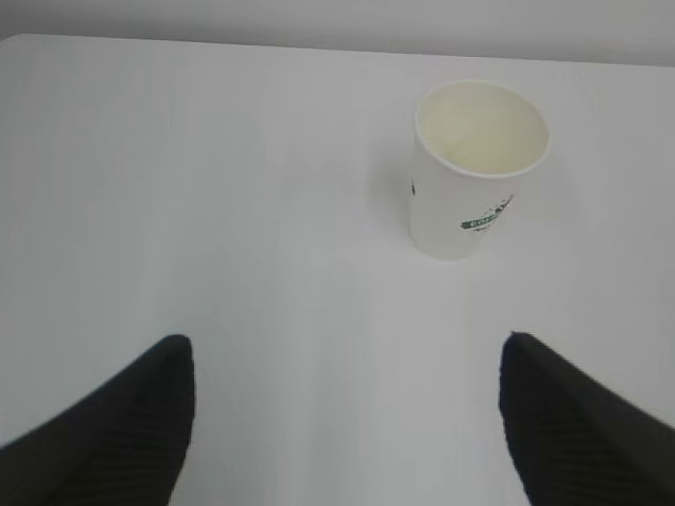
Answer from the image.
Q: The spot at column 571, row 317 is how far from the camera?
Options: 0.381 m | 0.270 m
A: 0.381 m
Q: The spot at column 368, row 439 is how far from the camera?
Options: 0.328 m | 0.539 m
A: 0.328 m
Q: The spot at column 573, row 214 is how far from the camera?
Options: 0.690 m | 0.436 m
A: 0.436 m
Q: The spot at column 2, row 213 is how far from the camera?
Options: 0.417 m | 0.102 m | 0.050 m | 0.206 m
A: 0.417 m
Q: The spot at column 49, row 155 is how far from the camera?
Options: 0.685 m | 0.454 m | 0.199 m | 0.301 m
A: 0.454 m
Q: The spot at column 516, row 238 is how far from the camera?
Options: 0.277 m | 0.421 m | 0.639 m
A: 0.421 m
